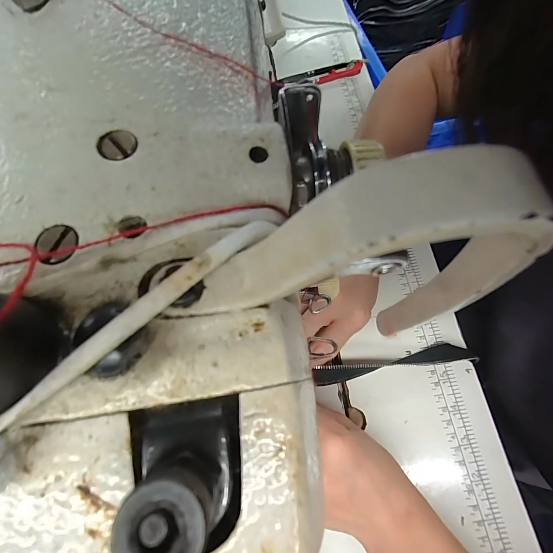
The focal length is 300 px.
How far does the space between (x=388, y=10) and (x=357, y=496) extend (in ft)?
2.586

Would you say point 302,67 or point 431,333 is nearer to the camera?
point 431,333

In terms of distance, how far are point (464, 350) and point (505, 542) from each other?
0.452 ft

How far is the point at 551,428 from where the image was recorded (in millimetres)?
262

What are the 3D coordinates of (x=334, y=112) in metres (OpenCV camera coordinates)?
(0.067, -0.189, 0.349)

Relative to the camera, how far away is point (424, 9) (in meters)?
0.615

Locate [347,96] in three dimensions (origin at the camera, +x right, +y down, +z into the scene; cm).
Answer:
(8.4, -21.4, 35.9)

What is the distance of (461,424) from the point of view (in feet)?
0.802

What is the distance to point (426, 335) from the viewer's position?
270mm

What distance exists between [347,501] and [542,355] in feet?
0.709

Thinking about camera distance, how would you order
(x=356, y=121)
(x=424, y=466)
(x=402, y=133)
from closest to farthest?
(x=424, y=466), (x=402, y=133), (x=356, y=121)

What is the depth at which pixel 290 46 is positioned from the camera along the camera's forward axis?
1.228ft

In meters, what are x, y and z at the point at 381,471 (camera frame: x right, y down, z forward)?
(0.066, 0.124, 0.191)

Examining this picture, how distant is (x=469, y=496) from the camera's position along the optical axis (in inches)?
9.13

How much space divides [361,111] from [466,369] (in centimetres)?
29.3

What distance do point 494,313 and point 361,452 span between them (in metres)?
0.213

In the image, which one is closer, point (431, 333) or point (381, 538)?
point (381, 538)

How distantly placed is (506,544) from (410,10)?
832 millimetres

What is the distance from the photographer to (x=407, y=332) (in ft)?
0.892

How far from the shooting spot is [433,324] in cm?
27.2

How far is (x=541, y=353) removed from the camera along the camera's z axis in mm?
262

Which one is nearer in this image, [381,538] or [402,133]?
[381,538]

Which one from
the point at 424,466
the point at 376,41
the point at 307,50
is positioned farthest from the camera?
the point at 376,41
